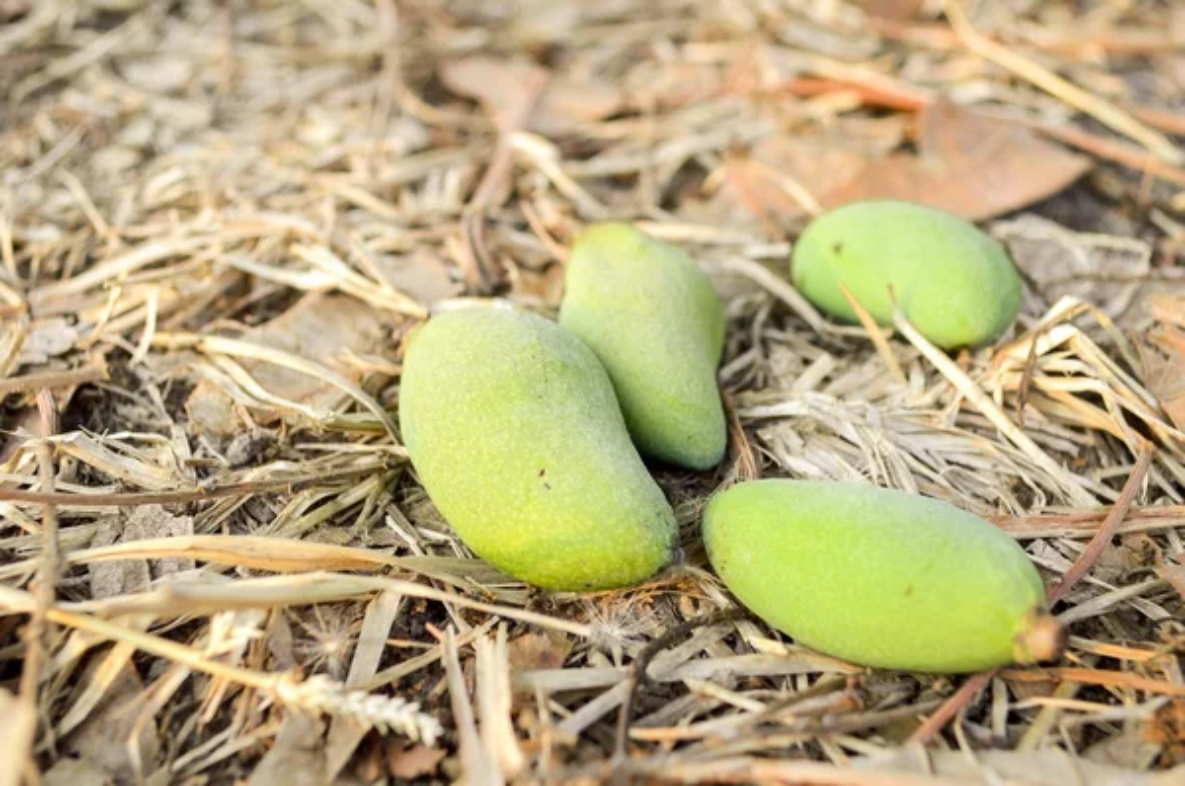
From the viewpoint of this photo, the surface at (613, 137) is 20 in away.
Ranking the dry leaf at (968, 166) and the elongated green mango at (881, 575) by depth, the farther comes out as the dry leaf.
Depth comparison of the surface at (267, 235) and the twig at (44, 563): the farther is the surface at (267, 235).
